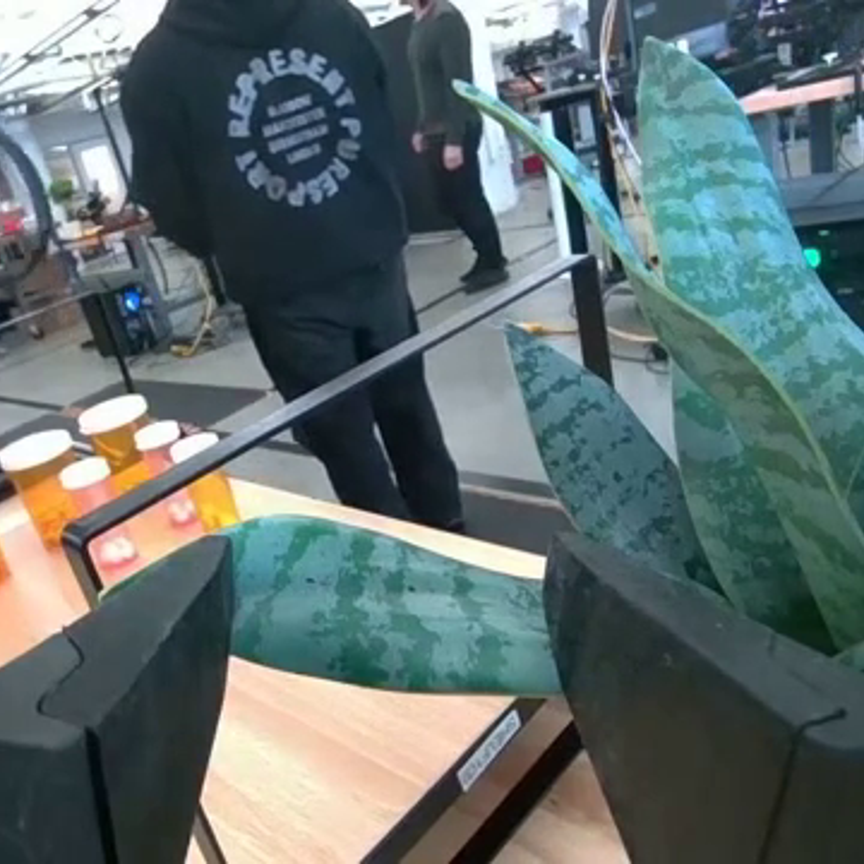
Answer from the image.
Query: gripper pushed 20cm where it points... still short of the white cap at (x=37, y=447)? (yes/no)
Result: yes
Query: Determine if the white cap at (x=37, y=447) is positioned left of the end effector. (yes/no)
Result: yes
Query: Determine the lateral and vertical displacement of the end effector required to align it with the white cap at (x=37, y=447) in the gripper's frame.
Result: 19.7cm to the left and 12.9cm down
